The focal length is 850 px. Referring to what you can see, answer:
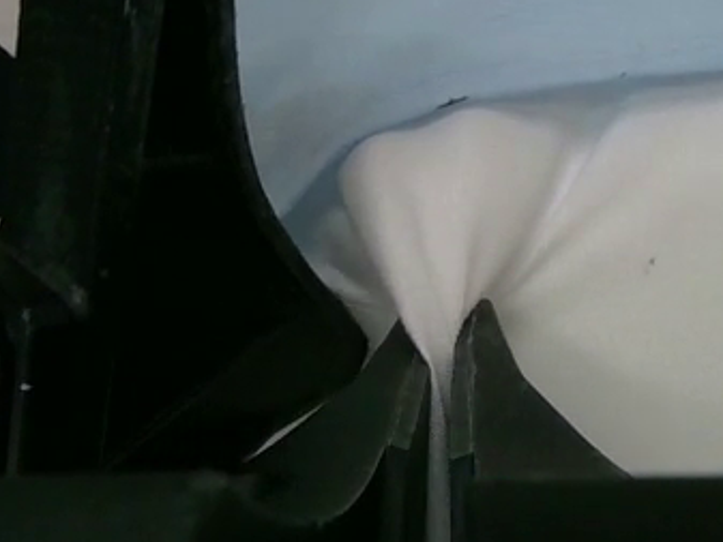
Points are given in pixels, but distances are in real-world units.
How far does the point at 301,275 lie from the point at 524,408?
5.4 centimetres

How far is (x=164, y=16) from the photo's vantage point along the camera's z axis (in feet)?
0.29

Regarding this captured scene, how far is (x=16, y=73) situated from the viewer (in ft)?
0.33

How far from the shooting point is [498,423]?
0.297 ft

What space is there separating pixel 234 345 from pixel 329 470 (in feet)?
0.18

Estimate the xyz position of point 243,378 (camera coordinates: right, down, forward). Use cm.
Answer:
(-1.8, 1.7, 13.8)

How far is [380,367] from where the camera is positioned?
0.367ft

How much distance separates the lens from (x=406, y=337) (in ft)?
0.41

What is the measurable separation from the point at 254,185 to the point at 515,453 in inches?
2.13

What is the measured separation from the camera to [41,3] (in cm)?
9.6

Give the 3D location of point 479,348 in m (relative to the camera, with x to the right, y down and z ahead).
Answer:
(0.016, 0.011, 0.117)

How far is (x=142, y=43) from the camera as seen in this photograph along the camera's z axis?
0.287 feet

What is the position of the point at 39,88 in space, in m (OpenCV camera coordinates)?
(-0.036, -0.020, 0.099)

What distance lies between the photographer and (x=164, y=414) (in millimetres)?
126

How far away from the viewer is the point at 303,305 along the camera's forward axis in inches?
5.60

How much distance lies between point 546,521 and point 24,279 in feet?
0.27
